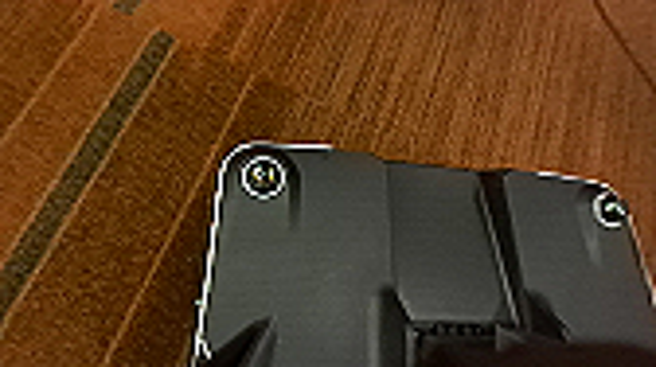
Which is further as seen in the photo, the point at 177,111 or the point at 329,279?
the point at 177,111

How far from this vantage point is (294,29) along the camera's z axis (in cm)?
85.3

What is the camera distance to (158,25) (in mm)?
763

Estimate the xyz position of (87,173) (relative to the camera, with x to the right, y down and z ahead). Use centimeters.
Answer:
(-44.7, -1.8, 66.0)

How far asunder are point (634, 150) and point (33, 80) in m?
1.488

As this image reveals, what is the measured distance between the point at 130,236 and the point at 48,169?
0.628 ft

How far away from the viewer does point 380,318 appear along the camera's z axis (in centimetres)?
41.2

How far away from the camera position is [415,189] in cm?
52.6

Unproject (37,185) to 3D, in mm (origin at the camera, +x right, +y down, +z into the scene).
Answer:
(-533, 4, 649)

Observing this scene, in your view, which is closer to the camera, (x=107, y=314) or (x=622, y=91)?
(x=107, y=314)

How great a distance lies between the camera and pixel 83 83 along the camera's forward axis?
69.6cm

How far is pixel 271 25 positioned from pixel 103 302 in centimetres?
67.6

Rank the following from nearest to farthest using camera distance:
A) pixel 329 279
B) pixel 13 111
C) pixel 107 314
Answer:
pixel 329 279, pixel 107 314, pixel 13 111

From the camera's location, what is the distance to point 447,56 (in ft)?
3.058

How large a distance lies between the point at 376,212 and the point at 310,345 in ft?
0.594

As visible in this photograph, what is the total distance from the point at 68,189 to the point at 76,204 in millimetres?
32

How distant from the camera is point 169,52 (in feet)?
2.458

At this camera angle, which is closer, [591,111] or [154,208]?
[154,208]

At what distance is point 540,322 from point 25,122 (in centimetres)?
93.6

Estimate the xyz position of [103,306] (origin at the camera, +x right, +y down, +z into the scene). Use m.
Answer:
(-0.393, 0.216, 0.621)

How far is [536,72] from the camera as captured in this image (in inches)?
39.14

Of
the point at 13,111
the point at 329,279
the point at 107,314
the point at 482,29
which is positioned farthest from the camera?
the point at 482,29

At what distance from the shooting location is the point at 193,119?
73.7 cm
